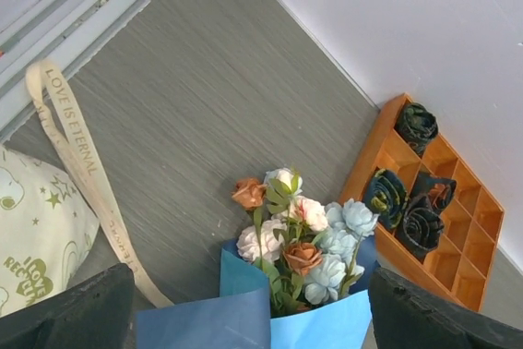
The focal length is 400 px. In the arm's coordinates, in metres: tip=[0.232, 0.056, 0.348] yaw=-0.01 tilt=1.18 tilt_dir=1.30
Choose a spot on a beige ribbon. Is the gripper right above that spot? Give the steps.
Beige ribbon: at (76, 148)
Spot straight below the gripper: (89, 302)
Offset right in the picture ≈ -0.031 m
Offset up in the picture ≈ 0.168 m
Picture right, in the arm's axes = (cos(yaw), sin(yaw)) = (cos(-0.01), sin(-0.01)) = (1.000, -0.010)
Picture up, in the arm's axes = (-sin(yaw), cos(yaw)) = (0.010, 1.000)
Move = offset right × picture right + offset up × picture up = -0.031 × (1.000, -0.010) + 0.168 × (0.010, 1.000) = (-0.029, 0.168) m
Target = tip + move = (0.232, 0.056) + (-0.029, 0.168) = (0.203, 0.224) m
Distance to move = √((-0.029)² + 0.168²) = 0.170 m
Lined up (within 0.02 m)? 0.170 ≥ 0.02, so no
